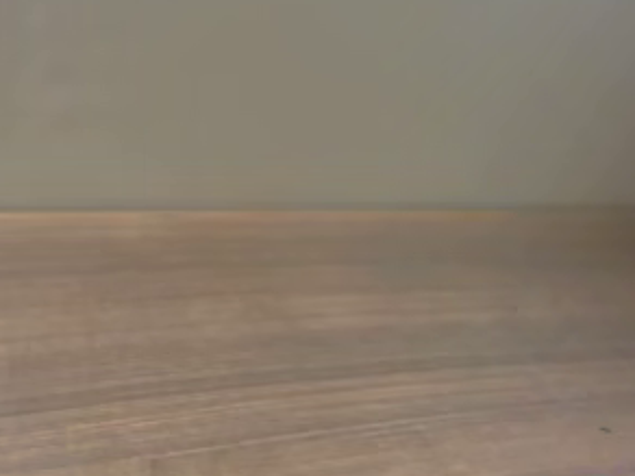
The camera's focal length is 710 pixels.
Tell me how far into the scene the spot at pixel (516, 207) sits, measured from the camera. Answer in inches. About 29.9in.
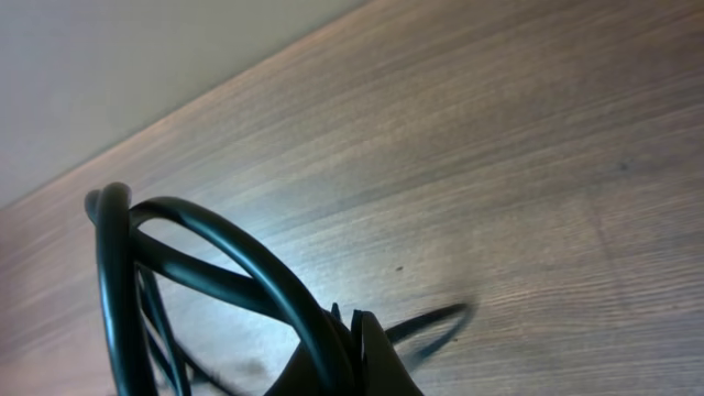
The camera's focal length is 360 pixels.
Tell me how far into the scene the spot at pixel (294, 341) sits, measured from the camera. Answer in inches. About 14.4in.
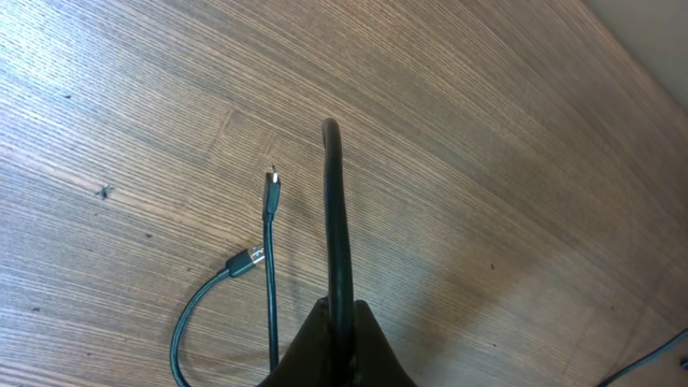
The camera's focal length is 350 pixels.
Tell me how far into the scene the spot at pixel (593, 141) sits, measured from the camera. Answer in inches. About 15.7in.
